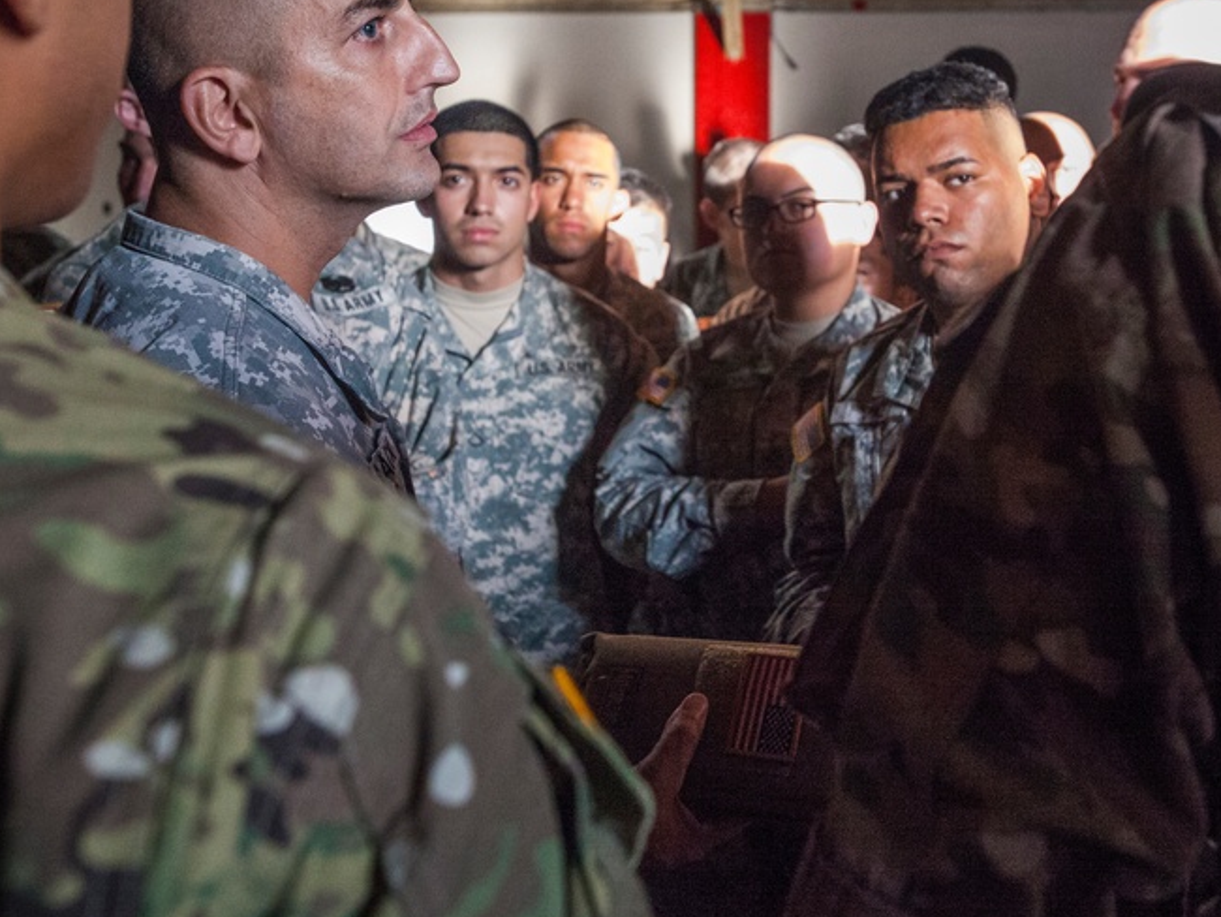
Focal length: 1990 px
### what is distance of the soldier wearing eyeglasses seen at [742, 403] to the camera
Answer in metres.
From the viewpoint of this photo, the soldier wearing eyeglasses seen at [742, 403] is 2.48m away.

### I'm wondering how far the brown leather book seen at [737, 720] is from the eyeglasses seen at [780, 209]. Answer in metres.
The 3D distance between the eyeglasses seen at [780, 209] and the brown leather book seen at [737, 720] comes to 1.00m.

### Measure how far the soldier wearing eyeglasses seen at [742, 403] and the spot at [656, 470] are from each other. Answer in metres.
A string stretched from the soldier wearing eyeglasses seen at [742, 403] to the spot at [656, 470] would measure 0.14m.

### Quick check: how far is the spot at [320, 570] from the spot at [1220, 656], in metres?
The straight-line distance between the spot at [320, 570] and the spot at [1220, 656] is 0.55m.

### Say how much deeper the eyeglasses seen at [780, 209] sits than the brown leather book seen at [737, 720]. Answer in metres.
The eyeglasses seen at [780, 209] are more remote from the camera than the brown leather book seen at [737, 720] by 0.87m.

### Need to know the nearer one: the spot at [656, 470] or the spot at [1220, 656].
Of the spot at [1220, 656] and the spot at [656, 470], the one nearer the lens is the spot at [1220, 656].

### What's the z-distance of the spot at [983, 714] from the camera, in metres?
From the look of it, the spot at [983, 714] is 1.26m from the camera.

